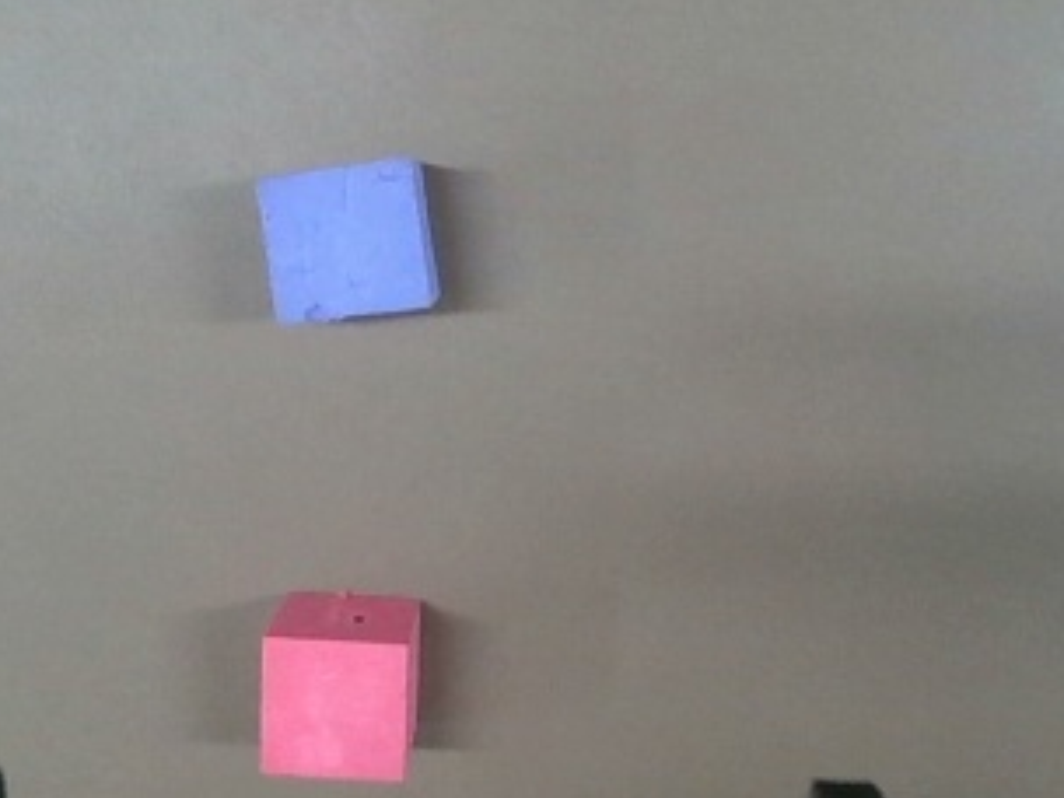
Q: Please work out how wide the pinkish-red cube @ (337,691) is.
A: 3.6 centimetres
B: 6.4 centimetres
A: B
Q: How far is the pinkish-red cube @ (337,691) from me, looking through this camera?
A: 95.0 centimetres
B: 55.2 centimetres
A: B
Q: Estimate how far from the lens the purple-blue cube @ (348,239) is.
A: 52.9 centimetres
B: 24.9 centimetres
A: A
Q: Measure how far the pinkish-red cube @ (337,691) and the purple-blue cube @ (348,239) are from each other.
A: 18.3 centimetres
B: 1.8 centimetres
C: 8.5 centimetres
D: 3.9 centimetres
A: A
